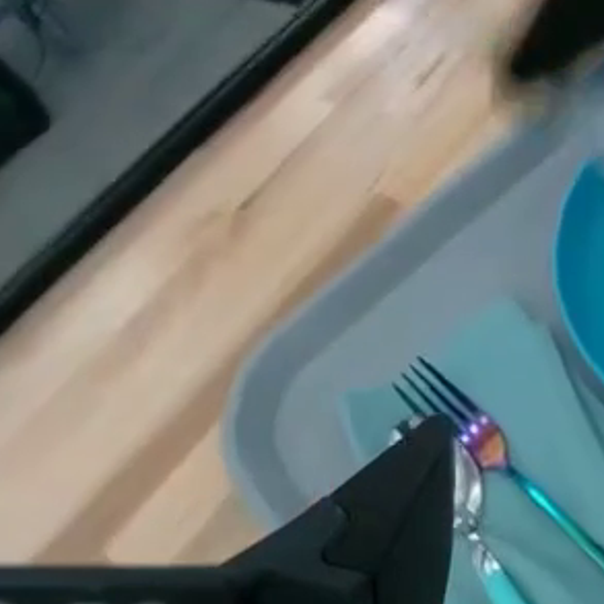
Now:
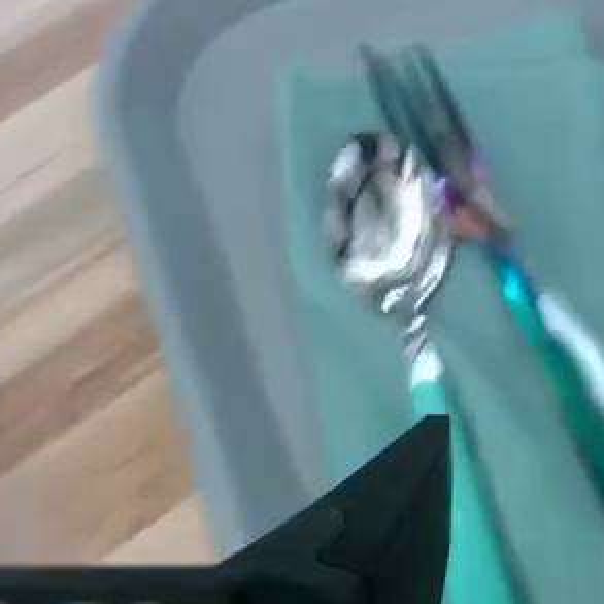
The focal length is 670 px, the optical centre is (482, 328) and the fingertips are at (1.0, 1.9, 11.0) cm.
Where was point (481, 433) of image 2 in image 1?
[539, 597]
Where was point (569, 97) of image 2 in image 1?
[525, 351]
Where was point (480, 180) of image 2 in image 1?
[487, 425]
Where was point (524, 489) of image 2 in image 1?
out of view
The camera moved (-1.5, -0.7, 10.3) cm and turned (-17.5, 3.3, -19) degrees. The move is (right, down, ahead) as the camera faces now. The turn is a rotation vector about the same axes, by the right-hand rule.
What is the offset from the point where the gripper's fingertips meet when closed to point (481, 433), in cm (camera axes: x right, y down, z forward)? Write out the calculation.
Match in image 1: (539, 597)
Lens distortion: small
Without the rotation = (539, 597) rotated by (17.5, -3.3, 19) degrees = (446, 380)
Parallax in y = 380 − 433 = -53 px
Pixels from centre = 380 − 328 = 52 px
Depth = (focal length × move down − pixels from centre × move ahead) / parallax = (670 × (-0.7) − 52 × 10.3) / (-53) = (-469 − 535.6) / (-53) = -1004.6 / (-53) = 19.0 cm
Right of the camera = (x − centre x) × depth / focal length = (481 − 482) × 19.0 / 670 = 0.0 cm
Down from the camera = (y − centre y) × depth / focal length = (433 − 328) × 19.0 / 670 = 3.0 cm
From the fingertips = (right, down, depth) − fingertips = (0.0, 3.0, 19.0) − (1.0, 1.9, 11.0) = (-1.0, 1.1, 8.0) cm
Between the fingers? no
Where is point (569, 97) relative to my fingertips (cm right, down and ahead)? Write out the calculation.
Match in image 1: (525, 351)
Lens distortion: small
Without the rotation = (525, 351) rotated by (17.5, -3.3, 19) degrees = (512, 153)
Parallax in x = 512 − 569 = -57 px
Pixels from centre = 512 − 482 = 30 px
Depth = (focal length × move right − pixels from centre × move ahead) / parallax = (670 × (-1.5) − 30 × 10.3) / (-57) = (-1005 − 309) / (-57) = -1314 / (-57) = 23.1 cm
Right of the camera = (x − centre x) × depth / focal length = (569 − 482) × 23.1 / 670 = 3.0 cm
Down from the camera = (y − centre y) × depth / focal length = (97 − 328) × 23.1 / 670 = -8.0 cm
From the fingertips = (right, down, depth) − fingertips = (3.0, -8.0, 23.1) − (1.0, 1.9, 11.0) = (2.0, -9.9, 12.1) cm
Between the fingers? no
